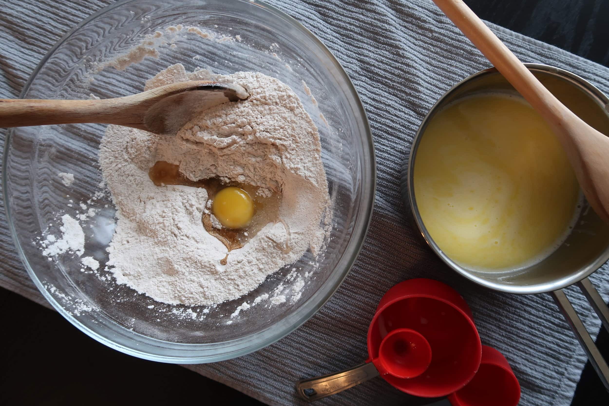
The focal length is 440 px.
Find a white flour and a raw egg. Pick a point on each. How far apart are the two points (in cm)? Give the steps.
White flour: at (178, 212), depth ≈ 34.5 cm
Raw egg: at (233, 207), depth ≈ 35.6 cm
Offset across the image ≈ 4.2 cm
Depth offset = 35.6 - 34.5 = 1.1 cm
Total distance = √(offset across the image² + depth offset²) = √(4.2² + 1.1²) = 4.3 cm
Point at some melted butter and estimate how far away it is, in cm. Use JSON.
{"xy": [494, 184], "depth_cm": 34.9}
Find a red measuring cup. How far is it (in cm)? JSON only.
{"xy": [432, 326], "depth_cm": 36.1}
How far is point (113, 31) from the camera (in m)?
0.34
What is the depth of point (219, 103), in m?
0.34
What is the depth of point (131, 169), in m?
0.35
